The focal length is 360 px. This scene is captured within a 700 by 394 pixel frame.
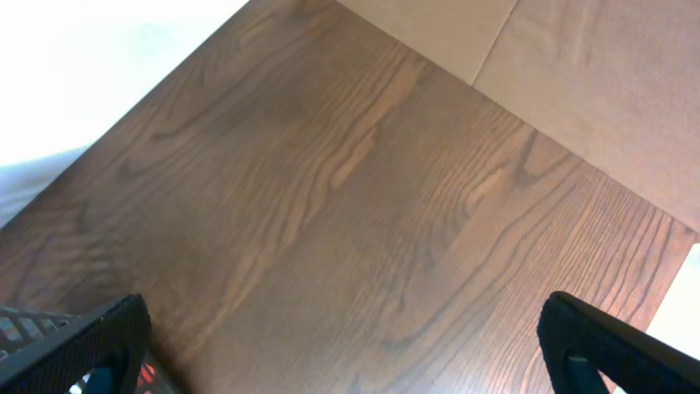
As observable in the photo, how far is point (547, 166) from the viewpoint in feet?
1.78

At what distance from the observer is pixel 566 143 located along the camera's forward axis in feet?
1.80

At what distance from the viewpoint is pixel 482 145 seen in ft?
1.82

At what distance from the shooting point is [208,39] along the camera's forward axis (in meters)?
0.62

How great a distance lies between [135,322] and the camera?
91 mm

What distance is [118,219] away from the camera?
20.90 inches

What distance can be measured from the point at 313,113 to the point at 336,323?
0.32m

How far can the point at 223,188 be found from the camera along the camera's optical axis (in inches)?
21.34

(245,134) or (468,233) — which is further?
(245,134)

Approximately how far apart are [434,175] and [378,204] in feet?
0.32

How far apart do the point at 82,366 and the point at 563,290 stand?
559mm

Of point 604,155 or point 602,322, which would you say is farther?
point 604,155

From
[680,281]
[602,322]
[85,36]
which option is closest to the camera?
[602,322]

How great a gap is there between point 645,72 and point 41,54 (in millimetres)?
755

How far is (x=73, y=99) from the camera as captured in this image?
0.50 meters

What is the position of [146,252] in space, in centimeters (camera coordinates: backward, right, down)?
(-51.6, -29.4, 8.3)

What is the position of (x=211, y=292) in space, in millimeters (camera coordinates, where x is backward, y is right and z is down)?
(-498, -191, 137)

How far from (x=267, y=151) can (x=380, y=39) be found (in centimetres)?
27.7

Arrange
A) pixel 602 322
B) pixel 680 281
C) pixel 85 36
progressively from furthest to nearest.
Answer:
1. pixel 680 281
2. pixel 85 36
3. pixel 602 322

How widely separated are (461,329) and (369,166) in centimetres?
26.5

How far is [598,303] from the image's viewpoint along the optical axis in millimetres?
486

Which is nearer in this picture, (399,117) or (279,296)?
(279,296)

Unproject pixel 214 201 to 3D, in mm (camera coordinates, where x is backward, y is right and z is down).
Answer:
(-536, -199, 10)
